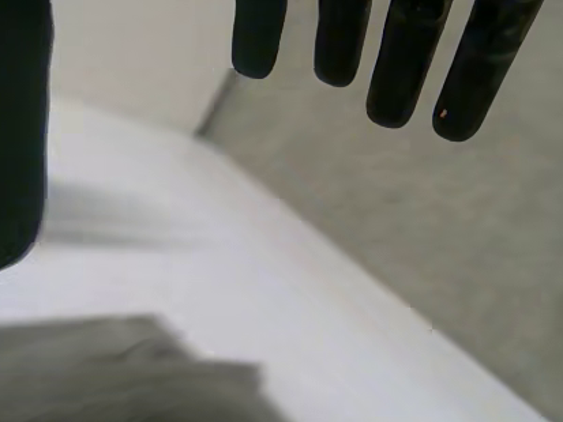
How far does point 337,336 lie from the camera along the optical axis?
18.56 inches

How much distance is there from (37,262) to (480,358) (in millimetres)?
499

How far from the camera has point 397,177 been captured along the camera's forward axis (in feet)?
2.323

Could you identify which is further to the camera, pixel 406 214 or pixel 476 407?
pixel 406 214

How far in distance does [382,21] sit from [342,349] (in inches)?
19.03

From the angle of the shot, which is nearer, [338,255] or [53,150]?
[53,150]

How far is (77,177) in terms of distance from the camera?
48.2 cm

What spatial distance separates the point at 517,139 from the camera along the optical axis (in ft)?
2.057

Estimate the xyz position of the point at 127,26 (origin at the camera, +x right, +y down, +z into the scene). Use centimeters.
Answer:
(-20.8, -25.0, 71.6)

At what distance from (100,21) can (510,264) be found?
58.5 centimetres

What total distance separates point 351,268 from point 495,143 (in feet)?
0.745

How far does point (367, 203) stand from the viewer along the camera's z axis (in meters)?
0.729

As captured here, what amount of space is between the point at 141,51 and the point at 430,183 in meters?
0.433

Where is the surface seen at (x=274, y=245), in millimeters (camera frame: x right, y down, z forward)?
(-8, 39, 609)

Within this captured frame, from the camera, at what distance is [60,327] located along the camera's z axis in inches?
11.15

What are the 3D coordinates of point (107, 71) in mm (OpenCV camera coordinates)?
(-241, -193, 730)

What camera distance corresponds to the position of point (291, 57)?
83.0 centimetres

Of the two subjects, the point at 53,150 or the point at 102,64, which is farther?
the point at 102,64

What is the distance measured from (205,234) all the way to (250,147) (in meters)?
0.357

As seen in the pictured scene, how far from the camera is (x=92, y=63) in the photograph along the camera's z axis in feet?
2.326

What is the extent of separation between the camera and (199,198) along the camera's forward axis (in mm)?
614
